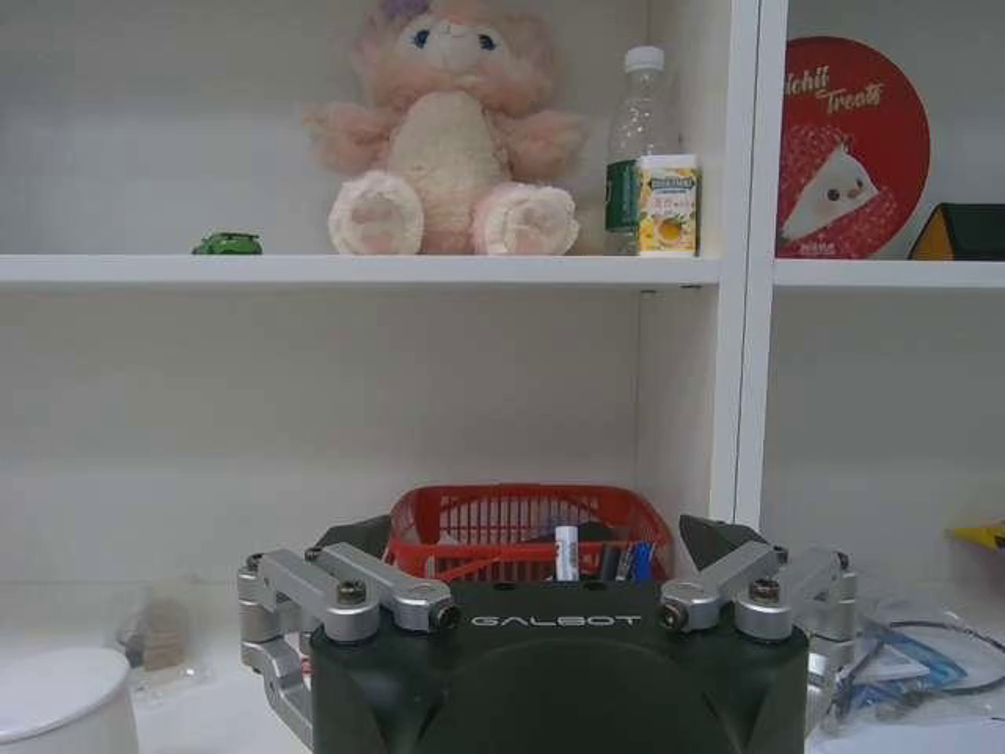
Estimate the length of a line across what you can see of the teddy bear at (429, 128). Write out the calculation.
True size ~ 24.0 cm
Edge pixels: (311, 128), (583, 128)
Size in the image = 583 - 311 = 272 px
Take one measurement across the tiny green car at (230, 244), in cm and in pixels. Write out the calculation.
True size ~ 4.8 cm
Edge pixels: (200, 244), (259, 244)
Size in the image = 259 - 200 = 59 px
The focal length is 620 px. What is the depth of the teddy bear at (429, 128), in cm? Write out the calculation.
Distance = focal length * true size / size in the image = 620 * 24.0 / 272 = 54.7 cm
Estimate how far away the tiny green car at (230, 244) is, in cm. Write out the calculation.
Distance = focal length * true size / size in the image = 620 * 4.8 / 59 = 50.4 cm
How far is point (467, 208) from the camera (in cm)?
52.3
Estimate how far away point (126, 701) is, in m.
0.368
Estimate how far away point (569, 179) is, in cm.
60.4
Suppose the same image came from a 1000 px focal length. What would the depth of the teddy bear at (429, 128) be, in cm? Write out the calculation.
Distance = focal length * true size / size in the image = 1000 * 24.0 / 272 = 88.2 cm
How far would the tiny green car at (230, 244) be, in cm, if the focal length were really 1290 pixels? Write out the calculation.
Distance = focal length * true size / size in the image = 1290 * 4.8 / 59 = 104.9 cm
